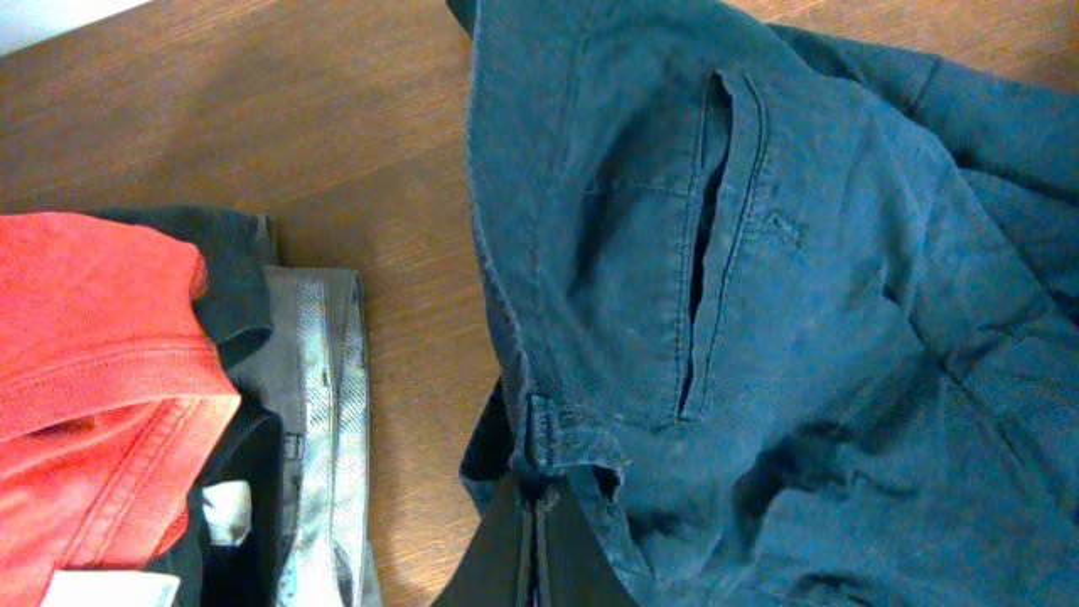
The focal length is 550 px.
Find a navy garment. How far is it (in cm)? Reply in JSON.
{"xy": [778, 199], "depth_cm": 26.4}
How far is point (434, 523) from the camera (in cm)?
29.7
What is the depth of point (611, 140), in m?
0.27
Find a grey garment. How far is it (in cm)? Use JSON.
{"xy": [305, 371], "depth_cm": 26.8}
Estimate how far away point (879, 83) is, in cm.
27.6
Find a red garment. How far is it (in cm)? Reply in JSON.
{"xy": [118, 395], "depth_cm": 19.1}
